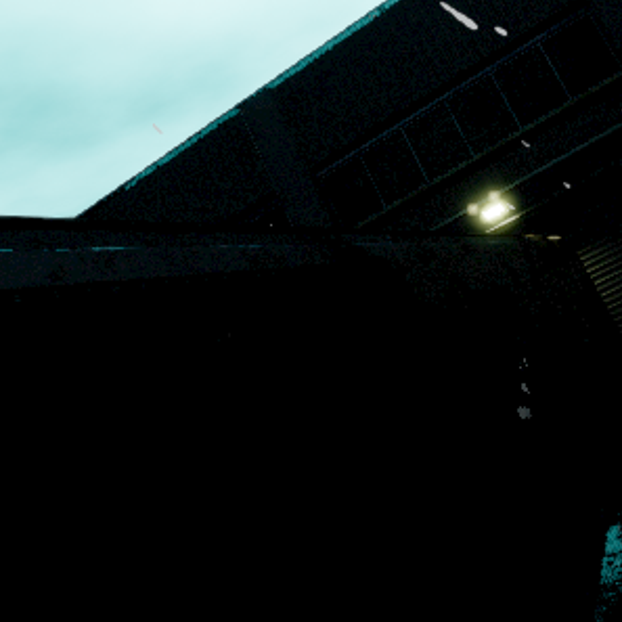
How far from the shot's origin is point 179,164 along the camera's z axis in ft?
56.9

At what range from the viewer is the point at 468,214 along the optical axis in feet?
45.6

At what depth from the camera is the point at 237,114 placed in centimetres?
1637

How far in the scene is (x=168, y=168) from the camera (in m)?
17.5

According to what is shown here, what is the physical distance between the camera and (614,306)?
42.6ft

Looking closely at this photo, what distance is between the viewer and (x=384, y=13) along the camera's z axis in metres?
14.3
